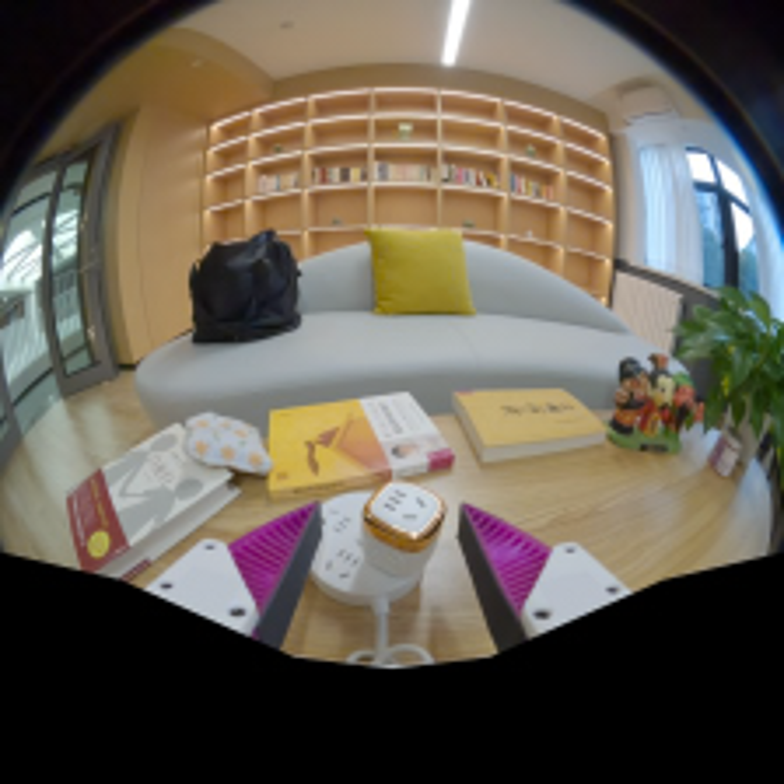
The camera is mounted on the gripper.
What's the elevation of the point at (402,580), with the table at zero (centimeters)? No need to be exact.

Its height is 3 centimeters.

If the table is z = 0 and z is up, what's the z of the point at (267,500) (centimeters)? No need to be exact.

Its height is 0 centimeters.

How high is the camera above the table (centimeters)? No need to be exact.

It's 23 centimeters up.

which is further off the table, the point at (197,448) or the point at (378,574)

It's the point at (197,448).

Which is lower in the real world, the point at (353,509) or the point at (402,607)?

The point at (402,607) is lower.

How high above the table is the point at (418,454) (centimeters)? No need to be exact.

It's 2 centimeters up.

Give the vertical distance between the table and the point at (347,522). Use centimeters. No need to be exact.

Its height is 3 centimeters.

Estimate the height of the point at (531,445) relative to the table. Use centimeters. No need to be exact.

Its height is 2 centimeters.

